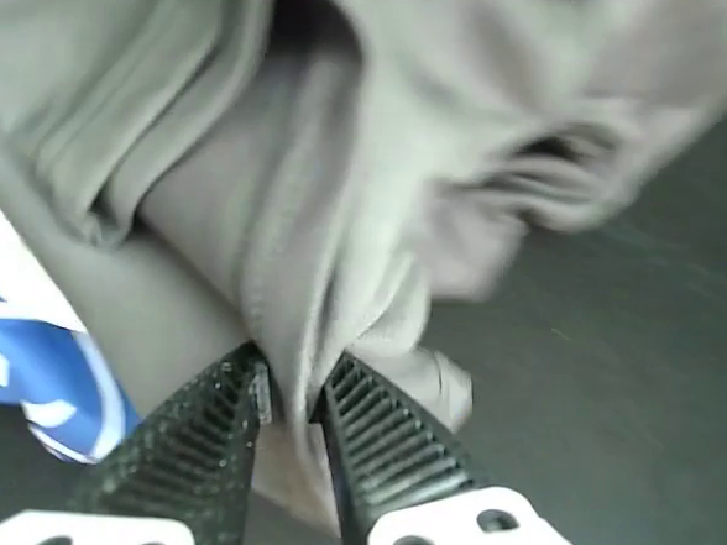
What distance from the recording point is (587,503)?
248mm

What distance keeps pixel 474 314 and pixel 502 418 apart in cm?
4.7

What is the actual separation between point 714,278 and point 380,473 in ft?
0.608

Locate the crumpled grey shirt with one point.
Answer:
[329,169]

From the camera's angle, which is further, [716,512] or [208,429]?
[716,512]

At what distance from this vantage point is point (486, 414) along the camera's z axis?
0.237 m

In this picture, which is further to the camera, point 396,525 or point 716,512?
point 716,512

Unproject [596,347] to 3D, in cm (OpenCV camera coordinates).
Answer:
(9.3, 3.0, 23.1)

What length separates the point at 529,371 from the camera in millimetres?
233

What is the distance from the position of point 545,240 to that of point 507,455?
0.093m

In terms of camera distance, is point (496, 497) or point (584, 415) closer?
point (496, 497)

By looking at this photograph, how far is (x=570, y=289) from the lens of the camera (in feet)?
0.739

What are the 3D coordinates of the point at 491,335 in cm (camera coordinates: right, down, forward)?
(5.2, 2.5, 23.0)

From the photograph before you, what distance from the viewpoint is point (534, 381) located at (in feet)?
0.769

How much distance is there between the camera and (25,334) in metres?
0.217

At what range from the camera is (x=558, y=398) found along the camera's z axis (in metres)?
0.236

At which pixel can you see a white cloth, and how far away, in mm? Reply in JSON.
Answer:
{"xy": [14, 323], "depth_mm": 216}

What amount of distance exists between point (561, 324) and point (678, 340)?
4.6cm

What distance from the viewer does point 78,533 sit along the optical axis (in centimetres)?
7.7
